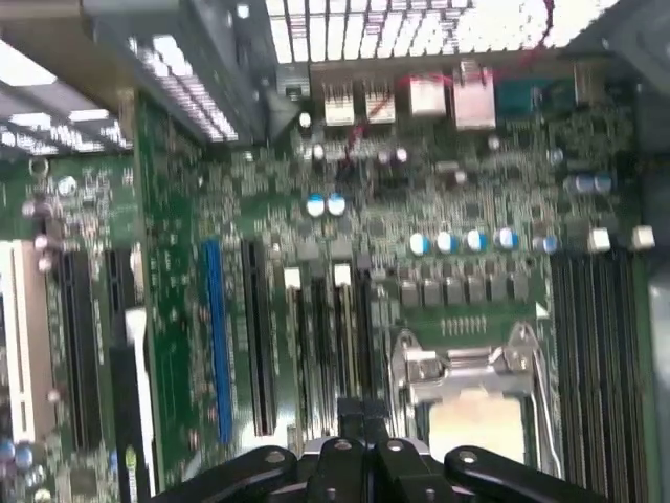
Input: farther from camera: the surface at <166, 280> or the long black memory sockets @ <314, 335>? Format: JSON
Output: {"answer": "long black memory sockets @ <314, 335>"}
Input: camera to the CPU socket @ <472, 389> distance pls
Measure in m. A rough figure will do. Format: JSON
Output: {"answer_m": 0.19}
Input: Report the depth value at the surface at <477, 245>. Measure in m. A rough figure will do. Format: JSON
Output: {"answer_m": 0.19}
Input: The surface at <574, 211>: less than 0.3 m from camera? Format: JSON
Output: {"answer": true}
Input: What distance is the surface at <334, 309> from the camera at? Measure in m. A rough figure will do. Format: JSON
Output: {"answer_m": 0.19}
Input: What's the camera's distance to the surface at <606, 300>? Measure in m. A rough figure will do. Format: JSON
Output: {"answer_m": 0.19}
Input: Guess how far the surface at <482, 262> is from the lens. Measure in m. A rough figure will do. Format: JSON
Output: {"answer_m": 0.19}
